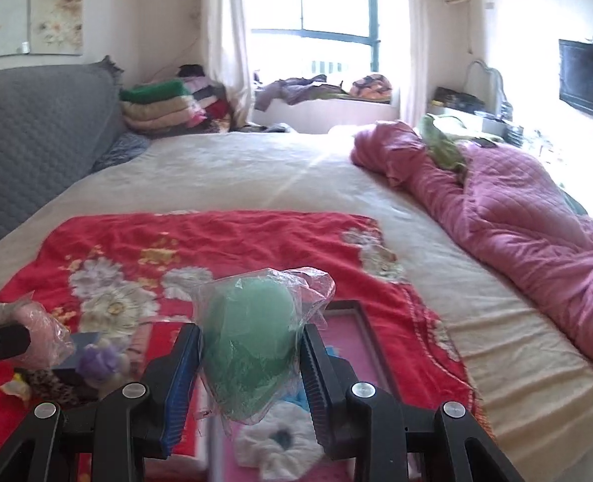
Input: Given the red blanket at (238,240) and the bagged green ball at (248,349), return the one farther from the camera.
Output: The red blanket.
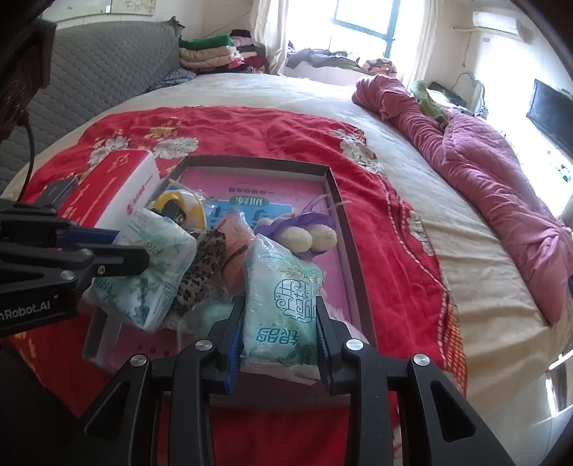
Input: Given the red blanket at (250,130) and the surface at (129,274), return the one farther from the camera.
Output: The red blanket at (250,130).
